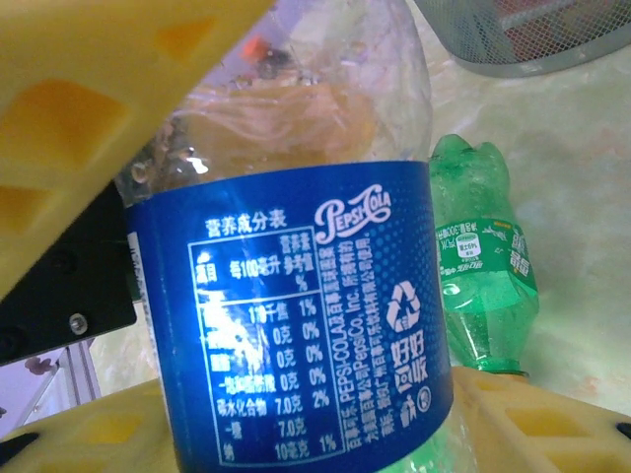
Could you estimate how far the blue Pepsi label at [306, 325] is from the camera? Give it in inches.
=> 2.1in
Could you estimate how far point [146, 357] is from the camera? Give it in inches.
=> 18.2in
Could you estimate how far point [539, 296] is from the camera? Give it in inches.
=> 8.7in
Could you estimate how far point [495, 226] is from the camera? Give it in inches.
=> 7.8in
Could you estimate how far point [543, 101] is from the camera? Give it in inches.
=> 10.7in
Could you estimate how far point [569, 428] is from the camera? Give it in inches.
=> 2.5in
